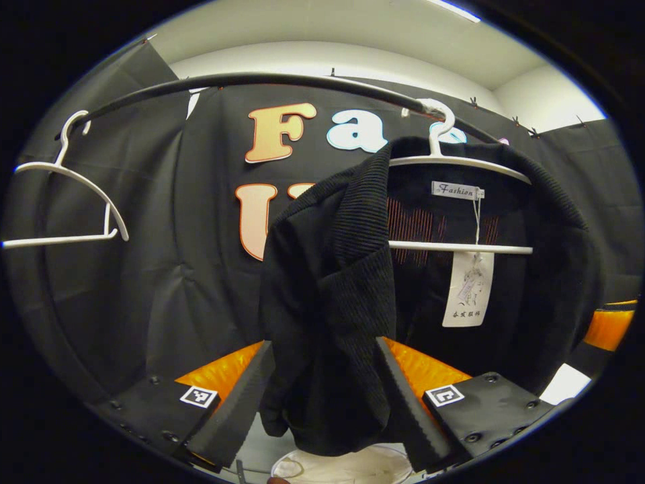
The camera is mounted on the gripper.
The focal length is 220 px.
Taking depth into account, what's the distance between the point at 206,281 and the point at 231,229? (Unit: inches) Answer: Looks like 10.7 inches.
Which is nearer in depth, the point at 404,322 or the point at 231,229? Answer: The point at 404,322 is the nearer one.
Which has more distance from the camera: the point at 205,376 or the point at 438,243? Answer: The point at 438,243, I'd say.
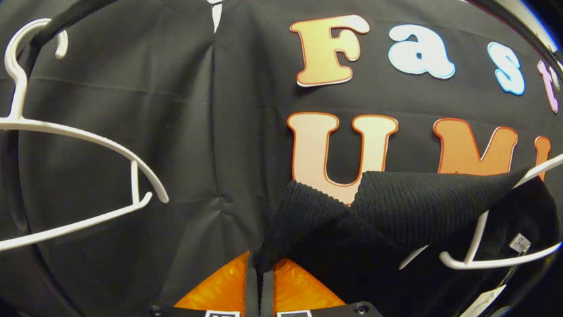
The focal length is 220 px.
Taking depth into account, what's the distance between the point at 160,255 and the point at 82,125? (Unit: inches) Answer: Looks like 19.6 inches.
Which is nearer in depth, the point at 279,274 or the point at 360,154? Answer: The point at 279,274 is the nearer one.
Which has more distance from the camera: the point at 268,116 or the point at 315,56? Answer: The point at 268,116, I'd say.
